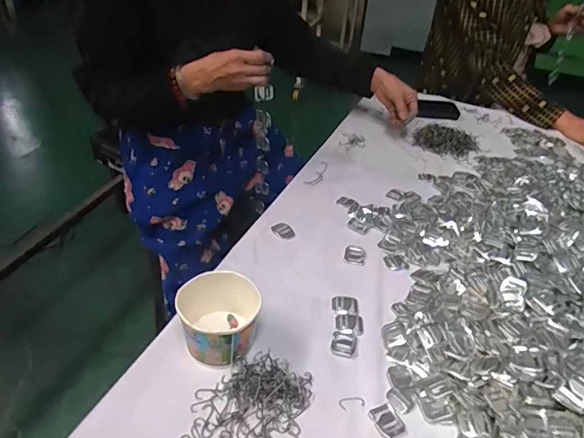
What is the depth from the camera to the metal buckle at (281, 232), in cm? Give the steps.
Opposite edges: (273, 225), (293, 238)
Physical size across the line of sight ≈ 3.8 cm
Apparent size = √((293 − 273)² + (238 − 225)²) = 24 px
Focal length ≈ 450 px
Depth = focal length × physical size / apparent size = 450 × 3.8 / 24 = 71.2 cm
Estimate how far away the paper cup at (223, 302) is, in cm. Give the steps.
Opposite edges: (218, 270), (218, 366)
Physical size across the line of sight ≈ 11.2 cm
Apparent size = 366 − 270 = 96 px
Depth = focal length × physical size / apparent size = 450 × 11.2 / 96 = 52.5 cm
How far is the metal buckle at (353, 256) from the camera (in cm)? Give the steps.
Opposite edges: (344, 253), (366, 257)
Physical size across the line of sight ≈ 3.5 cm
Apparent size = √((366 − 344)² + (257 − 253)²) = 22 px
Depth = focal length × physical size / apparent size = 450 × 3.5 / 22 = 71.6 cm
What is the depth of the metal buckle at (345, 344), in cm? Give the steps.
Opposite edges: (330, 342), (357, 347)
Physical size across the line of sight ≈ 3.3 cm
Apparent size = √((357 − 330)² + (347 − 342)²) = 27 px
Depth = focal length × physical size / apparent size = 450 × 3.3 / 27 = 55.0 cm
